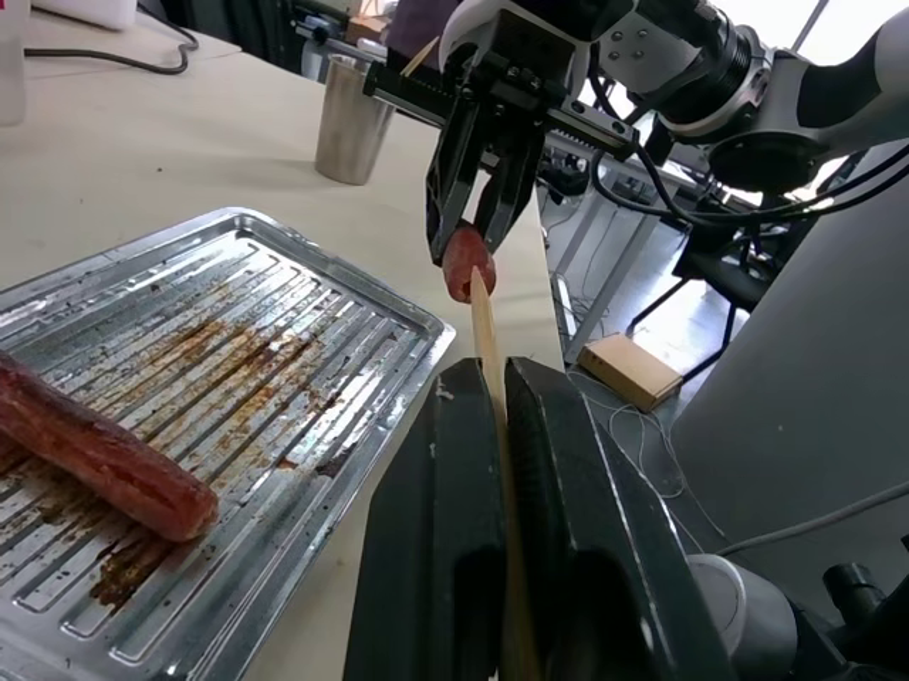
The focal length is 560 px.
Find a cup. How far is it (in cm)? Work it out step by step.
Pixel: (355, 119)
Opposite edges: (322, 116), (387, 125)
Size in pixels = √((387 − 322)² + (125 − 116)²) = 66 px
True size ≈ 5.2 cm
Depth = focal length × true size / size in pixels = 560 × 5.2 / 66 = 44.1 cm
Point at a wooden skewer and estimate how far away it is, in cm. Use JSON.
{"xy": [519, 644], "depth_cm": 6.2}
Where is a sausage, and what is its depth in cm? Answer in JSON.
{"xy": [124, 471], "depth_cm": 16.1}
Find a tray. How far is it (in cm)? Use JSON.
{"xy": [270, 368], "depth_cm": 23.6}
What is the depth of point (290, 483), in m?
0.191
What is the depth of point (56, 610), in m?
0.138
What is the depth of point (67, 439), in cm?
16.3
